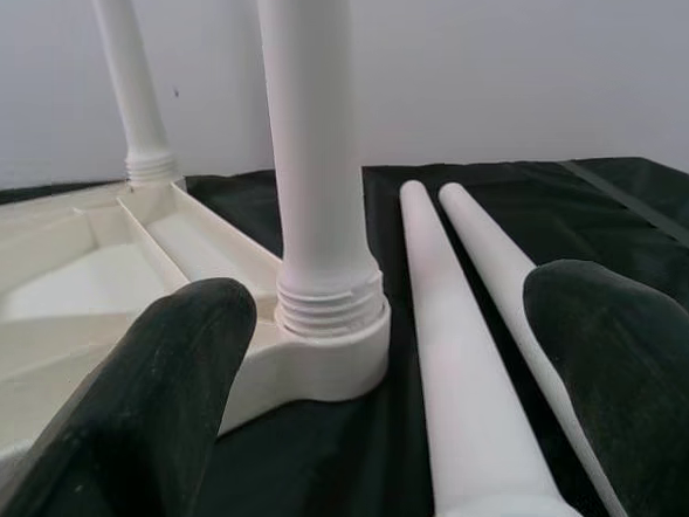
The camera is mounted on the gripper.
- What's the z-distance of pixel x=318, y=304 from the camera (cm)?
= 19.6
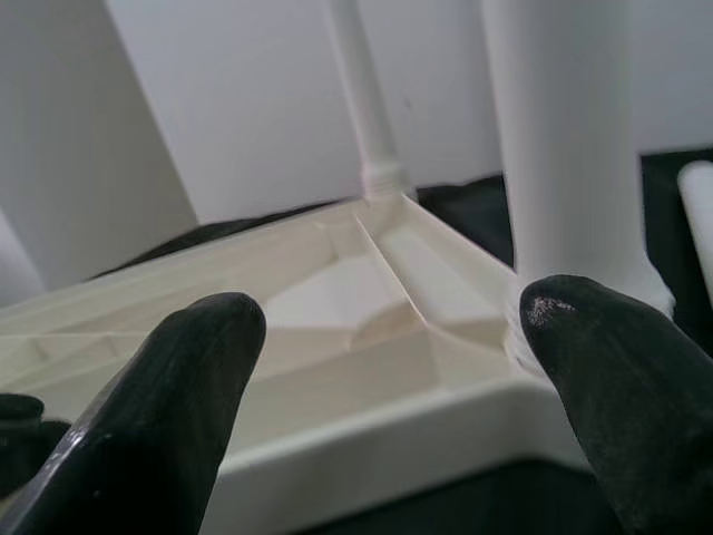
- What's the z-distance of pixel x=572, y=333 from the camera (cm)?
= 8.0
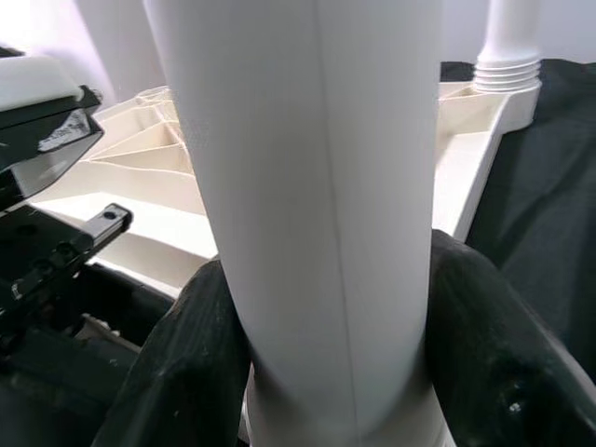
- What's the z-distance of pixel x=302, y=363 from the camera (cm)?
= 6.0
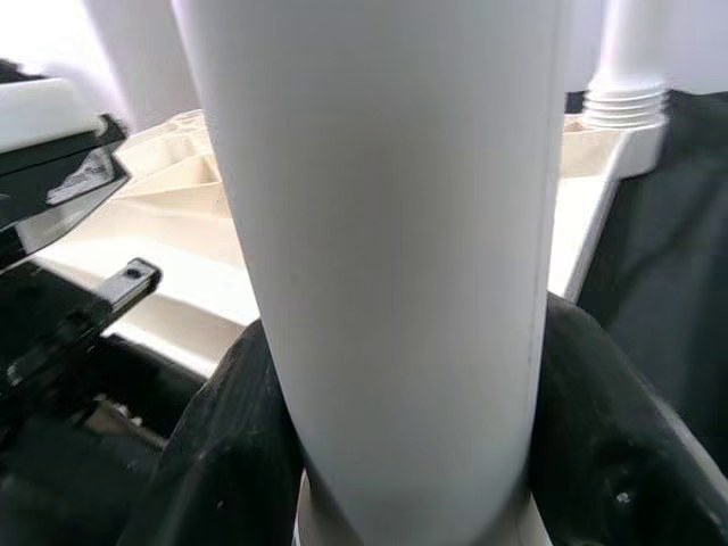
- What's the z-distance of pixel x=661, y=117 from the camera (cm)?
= 31.0
